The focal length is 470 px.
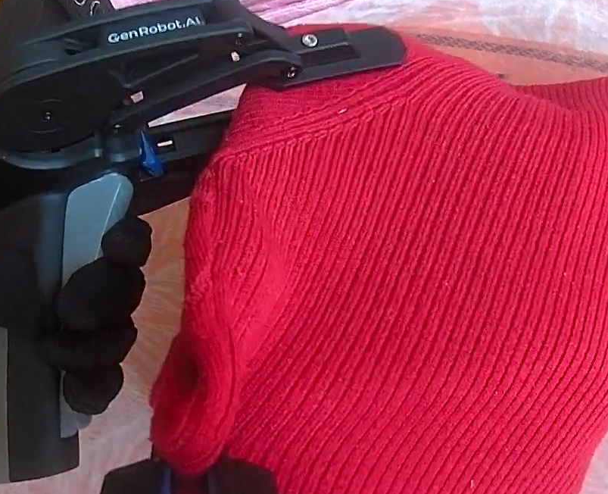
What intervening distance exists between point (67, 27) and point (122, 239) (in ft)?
0.230

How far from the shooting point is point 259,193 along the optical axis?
0.492 ft

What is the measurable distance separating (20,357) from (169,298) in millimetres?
197

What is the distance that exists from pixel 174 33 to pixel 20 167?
62 mm

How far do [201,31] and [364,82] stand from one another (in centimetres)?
6.9

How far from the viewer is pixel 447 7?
0.396m

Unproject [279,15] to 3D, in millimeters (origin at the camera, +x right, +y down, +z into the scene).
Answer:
(-14, -262, 482)

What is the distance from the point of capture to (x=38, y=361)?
128 millimetres

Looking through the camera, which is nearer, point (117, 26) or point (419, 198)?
point (117, 26)

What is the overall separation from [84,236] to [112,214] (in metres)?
0.012

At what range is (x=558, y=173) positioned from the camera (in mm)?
169

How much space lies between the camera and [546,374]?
142mm

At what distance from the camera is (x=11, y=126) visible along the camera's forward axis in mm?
112

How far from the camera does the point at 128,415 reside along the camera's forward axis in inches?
10.88

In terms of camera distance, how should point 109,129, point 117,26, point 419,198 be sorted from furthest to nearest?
1. point 419,198
2. point 109,129
3. point 117,26

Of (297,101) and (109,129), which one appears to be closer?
(109,129)

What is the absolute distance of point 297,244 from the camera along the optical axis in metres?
0.152

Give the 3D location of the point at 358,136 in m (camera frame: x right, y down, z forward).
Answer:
(0.021, -0.039, 0.163)

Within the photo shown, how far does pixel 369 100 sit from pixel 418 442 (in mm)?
117

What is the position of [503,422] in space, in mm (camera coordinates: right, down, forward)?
(70, 54, 137)

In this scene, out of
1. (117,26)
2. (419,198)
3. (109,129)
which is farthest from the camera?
(419,198)

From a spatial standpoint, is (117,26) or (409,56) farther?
(409,56)

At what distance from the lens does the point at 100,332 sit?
0.138 m
